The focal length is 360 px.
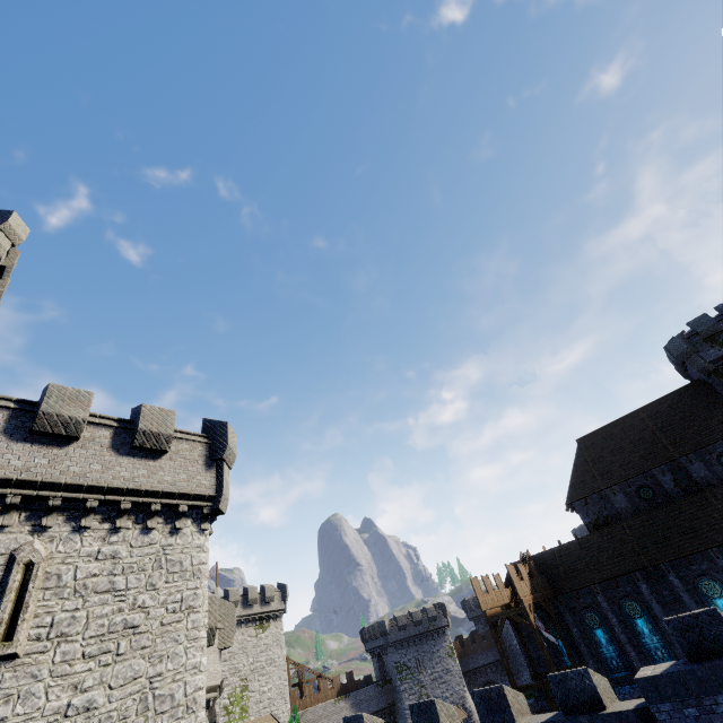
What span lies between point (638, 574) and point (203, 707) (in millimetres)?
29266

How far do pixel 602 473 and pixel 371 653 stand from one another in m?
47.9

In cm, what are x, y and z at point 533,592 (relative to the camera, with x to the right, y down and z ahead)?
(1261, 1692, 2647)

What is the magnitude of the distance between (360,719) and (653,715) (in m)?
11.4

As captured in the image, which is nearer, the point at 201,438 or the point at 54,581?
the point at 54,581

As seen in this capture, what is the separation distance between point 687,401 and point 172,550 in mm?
39855

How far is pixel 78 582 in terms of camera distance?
10883mm

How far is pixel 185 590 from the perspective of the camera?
12719 millimetres

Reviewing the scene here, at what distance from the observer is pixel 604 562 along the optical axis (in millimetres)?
27969

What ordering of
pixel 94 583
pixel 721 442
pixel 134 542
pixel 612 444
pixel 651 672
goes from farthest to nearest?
pixel 612 444 > pixel 721 442 > pixel 134 542 > pixel 94 583 > pixel 651 672

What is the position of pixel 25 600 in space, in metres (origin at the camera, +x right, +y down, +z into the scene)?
(-9.13, 6.49, 9.82)

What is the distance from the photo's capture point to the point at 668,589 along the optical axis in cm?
2508

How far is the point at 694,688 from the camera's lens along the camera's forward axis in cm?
914

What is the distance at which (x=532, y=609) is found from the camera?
982 inches

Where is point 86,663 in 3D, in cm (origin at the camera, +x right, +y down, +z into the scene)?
(-763, 839, 1003)

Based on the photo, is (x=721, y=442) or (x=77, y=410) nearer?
(x=77, y=410)

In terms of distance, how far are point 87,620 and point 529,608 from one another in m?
26.2

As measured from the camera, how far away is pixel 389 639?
5150 centimetres

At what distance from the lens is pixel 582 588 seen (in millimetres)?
27875

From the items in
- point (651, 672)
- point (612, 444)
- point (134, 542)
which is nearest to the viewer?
point (651, 672)

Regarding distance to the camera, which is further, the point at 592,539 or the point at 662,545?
the point at 592,539

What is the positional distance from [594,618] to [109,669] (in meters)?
31.9

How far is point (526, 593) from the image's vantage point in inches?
1012
